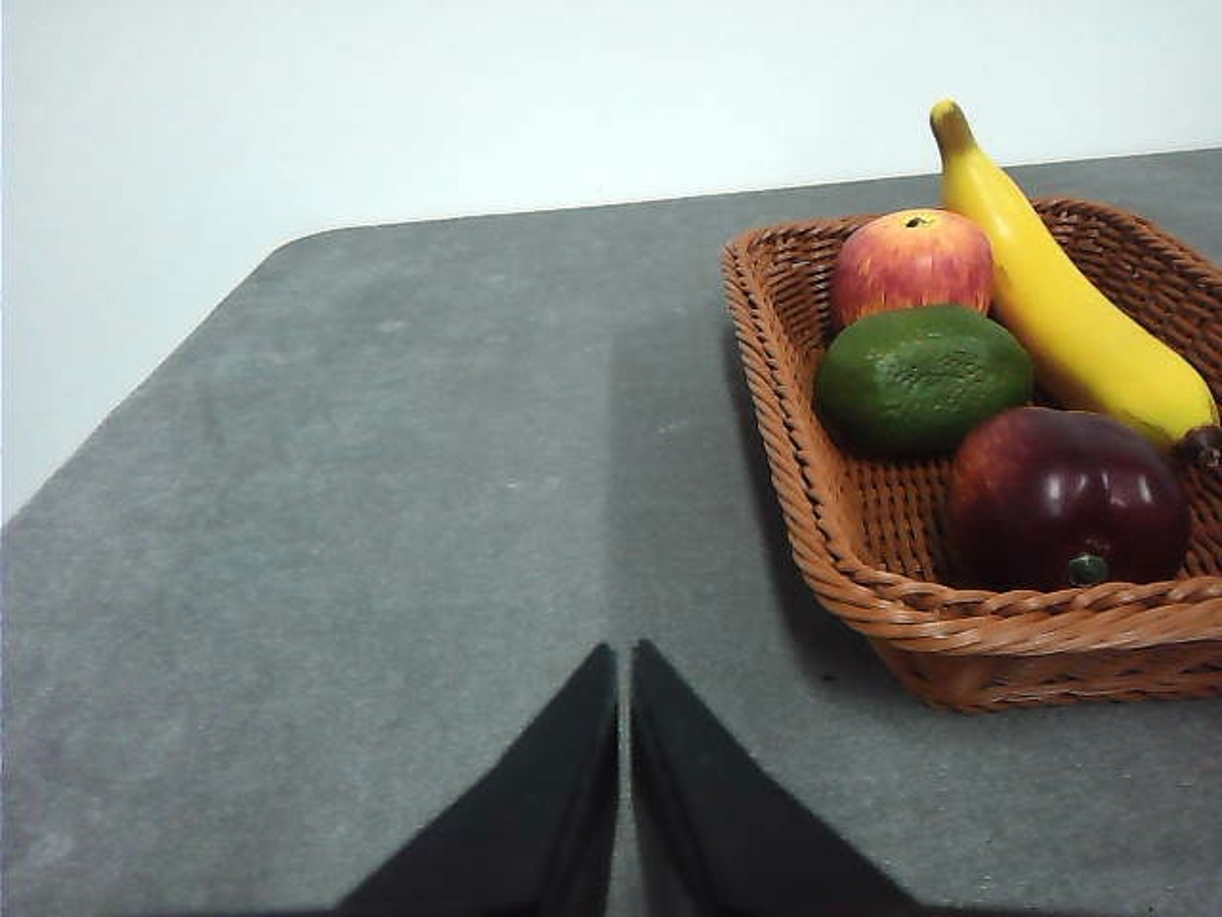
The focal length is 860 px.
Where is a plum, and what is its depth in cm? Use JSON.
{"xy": [1062, 497], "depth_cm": 24.6}
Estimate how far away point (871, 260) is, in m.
0.37
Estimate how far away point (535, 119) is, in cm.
67.3
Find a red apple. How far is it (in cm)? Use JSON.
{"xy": [923, 256], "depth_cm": 36.0}
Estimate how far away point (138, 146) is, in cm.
67.0
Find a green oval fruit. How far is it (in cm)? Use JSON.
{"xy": [909, 377], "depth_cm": 31.4}
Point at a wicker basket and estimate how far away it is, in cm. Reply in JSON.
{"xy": [1110, 640], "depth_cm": 19.7}
